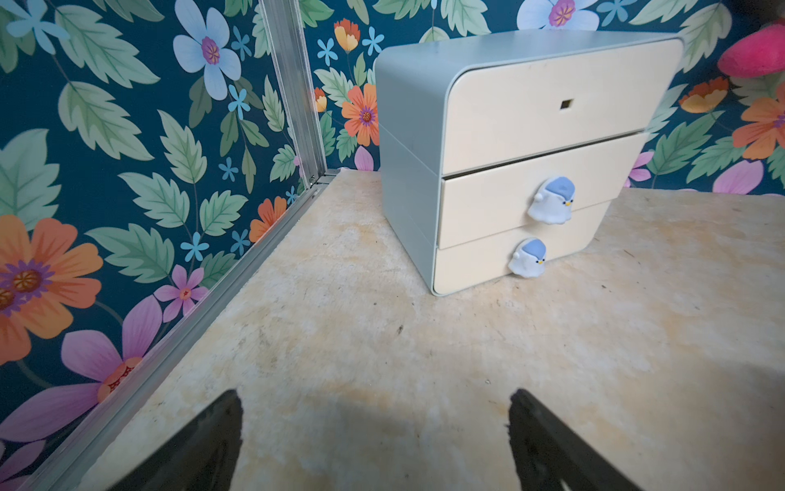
The planar move that aligns the end effector with the storage box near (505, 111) is 72 mm right and 82 mm up.
